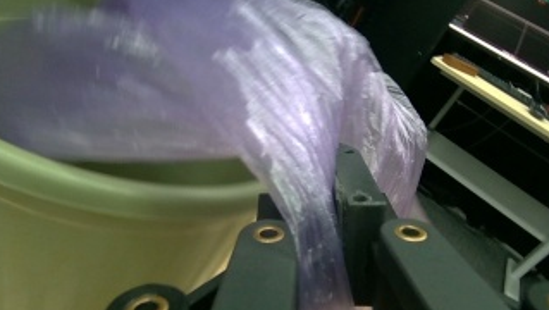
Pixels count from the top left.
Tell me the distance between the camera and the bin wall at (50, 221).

5.4 inches.

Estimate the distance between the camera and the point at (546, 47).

Approximately 60.7 inches.

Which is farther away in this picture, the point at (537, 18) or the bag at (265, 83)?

It would be the point at (537, 18).

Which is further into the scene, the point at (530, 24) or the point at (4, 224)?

My answer is the point at (530, 24).

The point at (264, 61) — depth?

Around 5.1 inches.

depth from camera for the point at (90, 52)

The depth is 5.6 inches.

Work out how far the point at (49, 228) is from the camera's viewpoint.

About 5.5 inches from the camera.

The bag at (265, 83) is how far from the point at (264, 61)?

Best guess: 0.6 inches.

